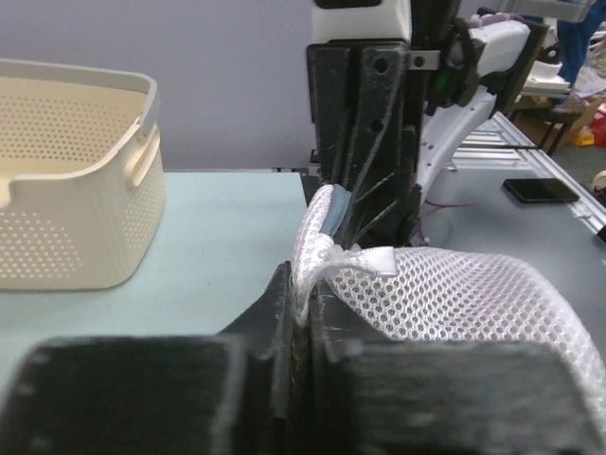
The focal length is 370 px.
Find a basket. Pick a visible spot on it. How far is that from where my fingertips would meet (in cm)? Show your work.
Where the fingertips would meet: at (301, 274), depth: about 14.9 cm
Basket: at (66, 238), depth: about 41.2 cm
Ahead = object depth - fingertip depth = 41.2 - 14.9 = 26.3 cm
Right of the fingertips: about -26.7 cm
Down from the fingertips: about -0.8 cm
Total distance = sqrt(ahead^2 + right^2 + down^2) = sqrt(26.3^2 + (-26.7)^2 + (-0.8)^2) = 37.5 cm
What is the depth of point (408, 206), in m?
0.46
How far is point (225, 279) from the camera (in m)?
0.53
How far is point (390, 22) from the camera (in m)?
0.21
